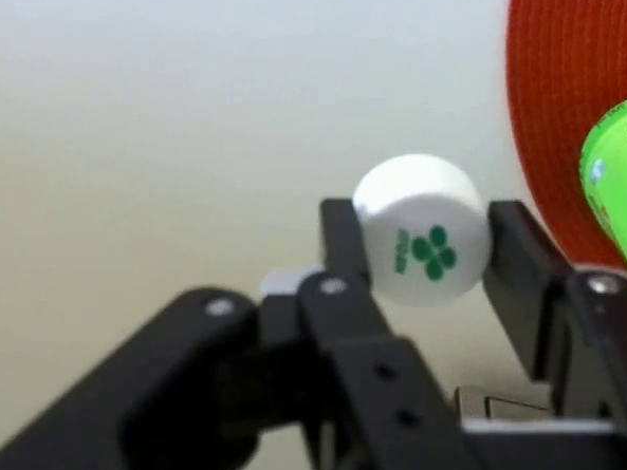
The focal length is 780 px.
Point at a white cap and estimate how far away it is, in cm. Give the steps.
Position in the image: (418, 202)
Edges: (408, 154), (443, 302)
Apparent size = sqrt((443 - 408)^2 + (302 - 154)^2) = 152 px
True size: about 3.3 cm
Depth = focal length * true size / apparent size = 780 * 3.3 / 152 = 16.9 cm
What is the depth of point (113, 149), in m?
0.397
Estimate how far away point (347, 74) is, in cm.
35.9
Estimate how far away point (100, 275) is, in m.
0.424
